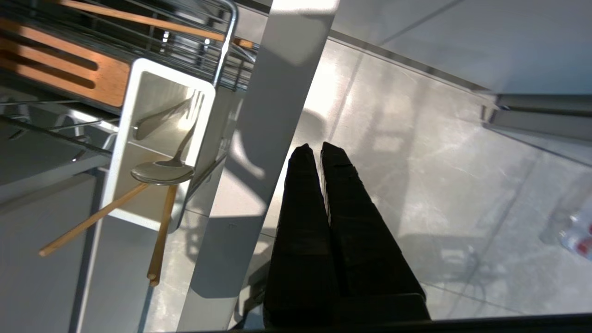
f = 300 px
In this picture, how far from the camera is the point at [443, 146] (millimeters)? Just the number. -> 879
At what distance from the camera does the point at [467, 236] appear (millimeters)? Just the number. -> 949
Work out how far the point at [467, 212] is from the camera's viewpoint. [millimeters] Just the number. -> 929
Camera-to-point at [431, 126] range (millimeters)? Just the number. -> 864
